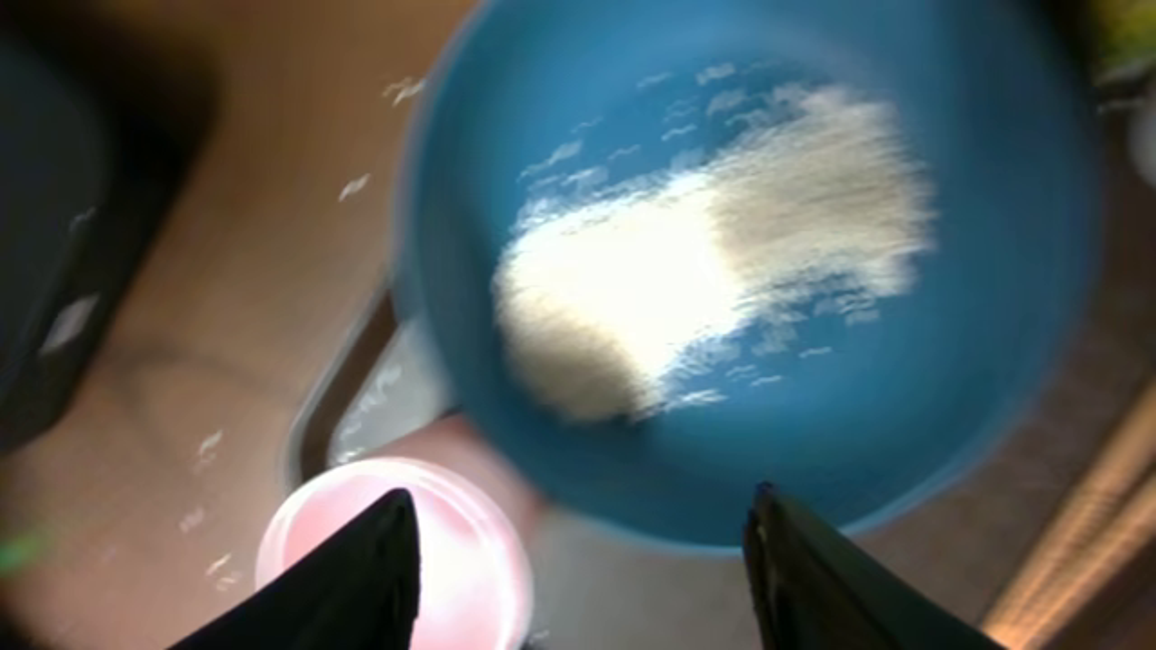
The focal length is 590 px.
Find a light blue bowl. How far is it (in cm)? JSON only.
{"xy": [885, 414], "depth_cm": 20.1}
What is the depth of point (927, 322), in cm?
20.3
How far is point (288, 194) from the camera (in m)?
0.247
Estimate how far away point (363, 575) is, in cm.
7.0
